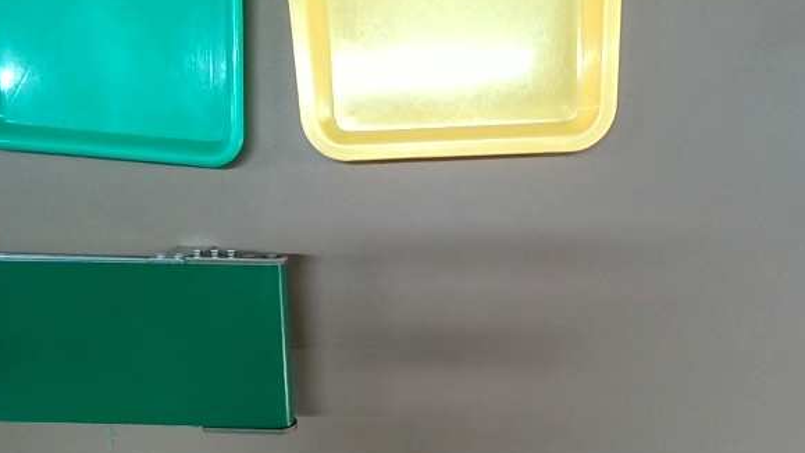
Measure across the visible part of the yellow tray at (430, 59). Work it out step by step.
Real span ≈ 26.5 cm
Edges: (295, 60), (618, 60)
Span in pixels = 618 - 295 = 323 px
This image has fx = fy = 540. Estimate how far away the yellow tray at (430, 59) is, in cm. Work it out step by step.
Depth = focal length * real span / span in pixels = 540 * 26.5 / 323 = 44.3 cm
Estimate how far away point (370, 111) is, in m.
0.474
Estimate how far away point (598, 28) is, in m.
0.436
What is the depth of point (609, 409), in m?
0.546
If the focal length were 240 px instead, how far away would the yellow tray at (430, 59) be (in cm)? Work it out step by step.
Depth = focal length * real span / span in pixels = 240 * 26.5 / 323 = 19.7 cm
